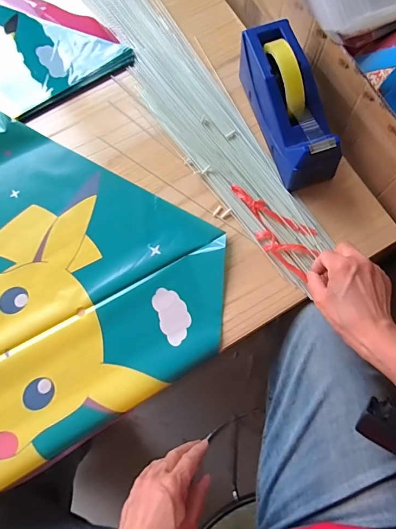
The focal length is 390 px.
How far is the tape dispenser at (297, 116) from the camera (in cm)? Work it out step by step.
Edges: (256, 26), (319, 183)
True span ≈ 22.0 cm
Span in the image = √((319 - 256)² + (183 - 26)²) = 169 px
Distance = focal length × true span / span in the image = 390 × 22.0 / 169 = 50.8 cm
